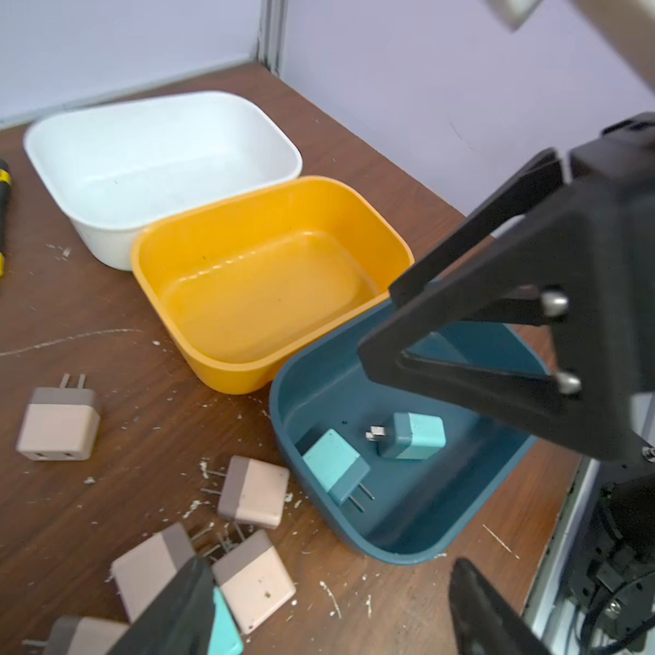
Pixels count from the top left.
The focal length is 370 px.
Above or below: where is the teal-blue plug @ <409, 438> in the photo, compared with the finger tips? In the photo, the teal-blue plug @ <409, 438> is above the finger tips.
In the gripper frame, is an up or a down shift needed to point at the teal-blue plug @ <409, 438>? It's down.
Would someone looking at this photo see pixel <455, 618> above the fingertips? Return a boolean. False.
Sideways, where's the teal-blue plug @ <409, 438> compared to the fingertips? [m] Just about 0.067m to the right.
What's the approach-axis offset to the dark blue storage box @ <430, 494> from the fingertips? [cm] 17.0cm or so.
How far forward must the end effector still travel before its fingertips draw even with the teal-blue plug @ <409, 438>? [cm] The teal-blue plug @ <409, 438> is 16.9cm ahead.
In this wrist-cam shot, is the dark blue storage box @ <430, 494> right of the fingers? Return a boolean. True
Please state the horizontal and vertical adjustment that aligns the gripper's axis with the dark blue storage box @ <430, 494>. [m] Go 0.092m to the right and 0.154m down.
